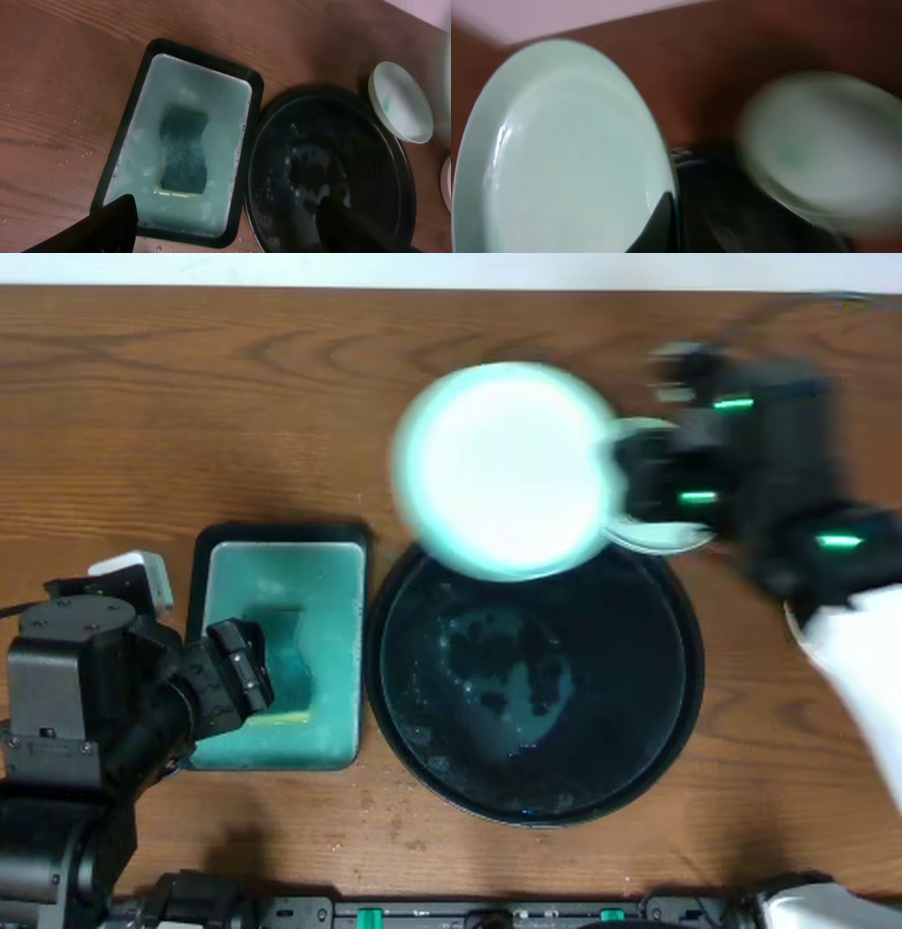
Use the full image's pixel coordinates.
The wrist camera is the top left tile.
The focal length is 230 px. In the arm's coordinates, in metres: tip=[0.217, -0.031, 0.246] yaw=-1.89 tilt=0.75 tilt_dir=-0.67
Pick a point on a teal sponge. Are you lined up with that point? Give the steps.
Teal sponge: pixel (182, 152)
Where the gripper would land if it went straight down: (171, 189)
Error right in the picture ≈ 0.013 m
Error up in the picture ≈ 0.054 m
Picture right, in the arm's axes = (cos(yaw), sin(yaw)) = (cos(-1.89), sin(-1.89)) = (-0.314, -0.949)
Picture up, in the arm's axes = (-sin(yaw), cos(yaw)) = (0.949, -0.314)
Move = error right × picture right + error up × picture up = 0.013 × (-0.314, -0.949) + 0.054 × (0.949, -0.314) = (0.047, -0.029) m
Goal = tip + move = (0.217, -0.031) + (0.047, -0.029) = (0.264, -0.060) m
Distance to move = √(0.047² + (-0.029)²) = 0.055 m
Lined up (within 0.02 m)? 0.055 ≥ 0.02, so no
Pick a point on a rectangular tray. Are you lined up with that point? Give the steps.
Rectangular tray: pixel (116, 165)
Where the gripper would land if it went straight down: (171, 189)
Error right in the picture ≈ -0.077 m
Error up in the picture ≈ 0.032 m
Picture right, in the arm's axes = (cos(yaw), sin(yaw)) = (cos(-1.89), sin(-1.89)) = (-0.314, -0.949)
Picture up, in the arm's axes = (-sin(yaw), cos(yaw)) = (0.949, -0.314)
Move = error right × picture right + error up × picture up = -0.077 × (-0.314, -0.949) + 0.032 × (0.949, -0.314) = (0.055, 0.063) m
Goal = tip + move = (0.217, -0.031) + (0.055, 0.063) = (0.272, 0.032) m
Distance to move = √(0.055² + 0.063²) = 0.084 m
Lined up (within 0.02 m)? 0.084 ≥ 0.02, so no
